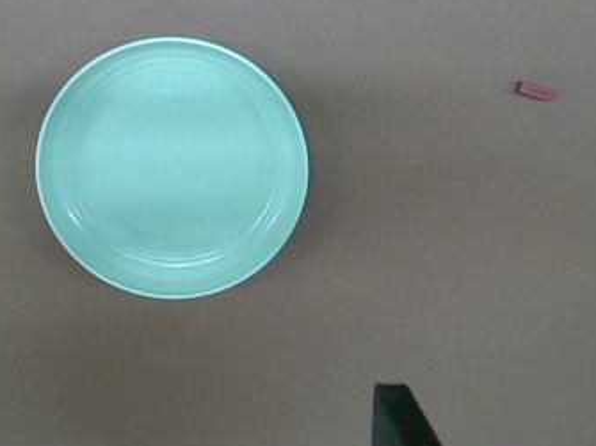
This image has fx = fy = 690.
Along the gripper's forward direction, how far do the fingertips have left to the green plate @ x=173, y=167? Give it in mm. 354 mm
